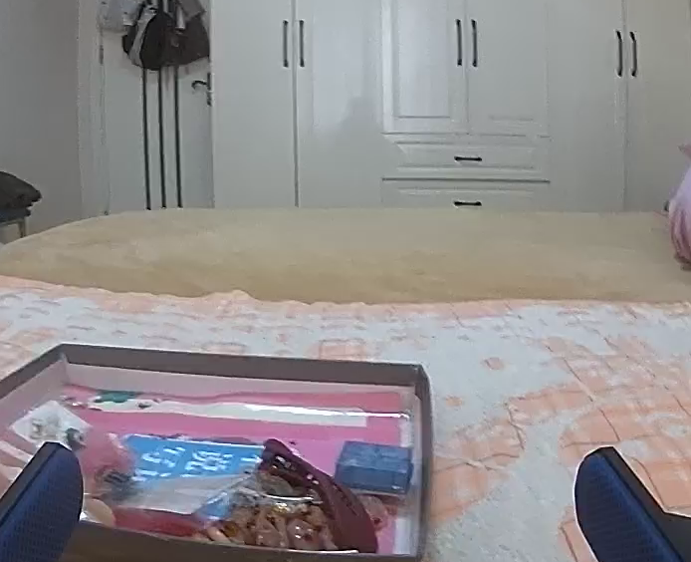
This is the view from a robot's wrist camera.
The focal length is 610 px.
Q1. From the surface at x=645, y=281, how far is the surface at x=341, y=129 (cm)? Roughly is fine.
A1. approximately 203 centimeters

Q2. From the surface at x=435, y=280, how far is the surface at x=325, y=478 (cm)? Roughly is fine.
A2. approximately 61 centimeters

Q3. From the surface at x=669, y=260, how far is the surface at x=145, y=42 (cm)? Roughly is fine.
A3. approximately 298 centimeters

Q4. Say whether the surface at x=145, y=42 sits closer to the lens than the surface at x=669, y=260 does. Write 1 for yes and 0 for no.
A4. 0

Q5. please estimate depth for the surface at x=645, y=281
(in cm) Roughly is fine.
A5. approximately 90 centimeters

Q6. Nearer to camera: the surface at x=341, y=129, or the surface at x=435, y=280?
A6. the surface at x=435, y=280

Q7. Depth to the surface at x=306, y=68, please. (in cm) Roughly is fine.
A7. approximately 269 centimeters

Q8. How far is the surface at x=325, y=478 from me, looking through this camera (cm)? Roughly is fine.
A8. approximately 30 centimeters

